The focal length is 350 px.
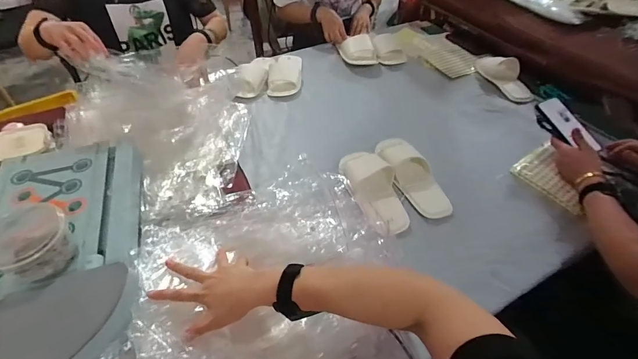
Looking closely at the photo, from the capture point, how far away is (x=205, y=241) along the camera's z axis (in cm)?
63.6

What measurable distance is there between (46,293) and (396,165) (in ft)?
2.13

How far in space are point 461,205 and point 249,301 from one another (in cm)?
55.0

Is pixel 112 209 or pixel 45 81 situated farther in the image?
pixel 45 81

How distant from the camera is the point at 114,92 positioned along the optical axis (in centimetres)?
85.2

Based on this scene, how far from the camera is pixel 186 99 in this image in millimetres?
883

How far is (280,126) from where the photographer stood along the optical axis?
2.934 ft

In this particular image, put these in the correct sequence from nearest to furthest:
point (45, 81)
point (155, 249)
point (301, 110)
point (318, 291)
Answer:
point (318, 291) → point (155, 249) → point (301, 110) → point (45, 81)

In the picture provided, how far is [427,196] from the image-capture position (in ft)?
2.32

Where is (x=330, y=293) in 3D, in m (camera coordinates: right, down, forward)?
(0.015, 0.146, 0.444)

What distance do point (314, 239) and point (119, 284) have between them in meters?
0.30

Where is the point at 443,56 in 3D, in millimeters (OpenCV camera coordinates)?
(383, -379, 1068)

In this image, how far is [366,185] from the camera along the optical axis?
2.455ft

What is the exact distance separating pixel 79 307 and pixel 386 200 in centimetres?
54.2

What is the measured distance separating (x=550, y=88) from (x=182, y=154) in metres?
0.98

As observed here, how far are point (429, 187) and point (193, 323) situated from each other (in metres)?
0.51

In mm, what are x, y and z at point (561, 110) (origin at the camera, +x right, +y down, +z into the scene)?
(538, -154, 770)

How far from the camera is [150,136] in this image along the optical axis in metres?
0.81

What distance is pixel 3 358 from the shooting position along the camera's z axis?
0.43m

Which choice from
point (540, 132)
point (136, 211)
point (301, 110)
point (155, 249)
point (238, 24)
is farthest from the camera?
point (238, 24)

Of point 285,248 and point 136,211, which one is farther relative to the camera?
point 136,211

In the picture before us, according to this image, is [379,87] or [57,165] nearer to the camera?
[57,165]

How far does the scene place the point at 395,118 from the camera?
1009 millimetres
